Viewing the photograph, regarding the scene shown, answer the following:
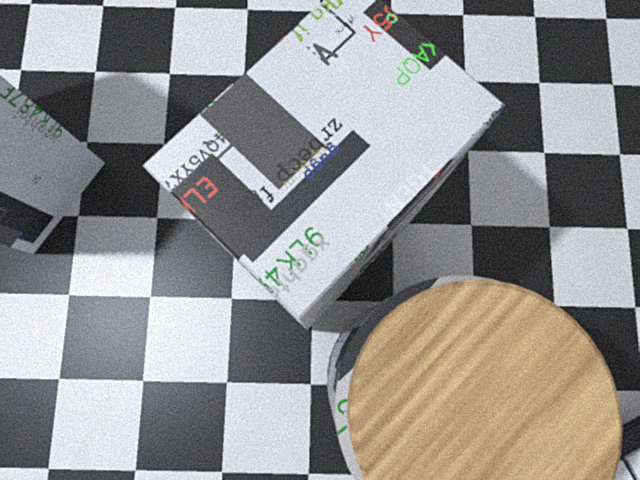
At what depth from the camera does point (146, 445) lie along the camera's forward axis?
0.283 metres

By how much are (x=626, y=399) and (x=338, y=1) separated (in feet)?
0.894

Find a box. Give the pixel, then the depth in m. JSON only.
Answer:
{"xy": [325, 150], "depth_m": 0.152}

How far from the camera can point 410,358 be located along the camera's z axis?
0.150 metres

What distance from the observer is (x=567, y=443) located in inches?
5.75

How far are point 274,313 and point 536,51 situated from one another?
24.2 cm

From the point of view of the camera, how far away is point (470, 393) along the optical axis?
0.487ft

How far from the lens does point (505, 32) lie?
13.21 inches

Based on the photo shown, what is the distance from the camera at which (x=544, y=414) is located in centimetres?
14.8

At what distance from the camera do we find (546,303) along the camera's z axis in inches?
6.06

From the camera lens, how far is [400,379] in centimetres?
14.9

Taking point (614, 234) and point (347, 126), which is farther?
point (614, 234)

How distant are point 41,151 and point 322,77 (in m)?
0.175

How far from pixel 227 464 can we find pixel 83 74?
0.848ft

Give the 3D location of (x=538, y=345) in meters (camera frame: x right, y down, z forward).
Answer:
(0.066, 0.032, 0.151)

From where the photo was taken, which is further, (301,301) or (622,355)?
(622,355)

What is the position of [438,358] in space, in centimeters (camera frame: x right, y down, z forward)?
(3.5, 3.5, 15.0)

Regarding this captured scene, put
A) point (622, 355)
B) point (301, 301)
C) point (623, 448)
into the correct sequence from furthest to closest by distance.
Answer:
point (622, 355) → point (623, 448) → point (301, 301)
